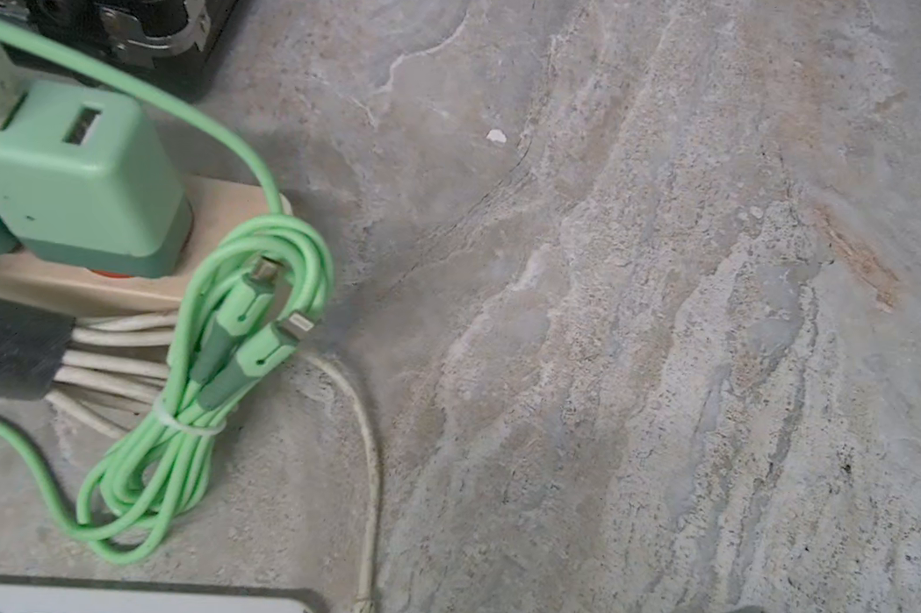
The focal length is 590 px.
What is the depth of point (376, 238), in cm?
24.0
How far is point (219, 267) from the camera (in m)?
0.156
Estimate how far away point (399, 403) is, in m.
0.212
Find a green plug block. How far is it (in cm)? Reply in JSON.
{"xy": [75, 174], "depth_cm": 14.9}
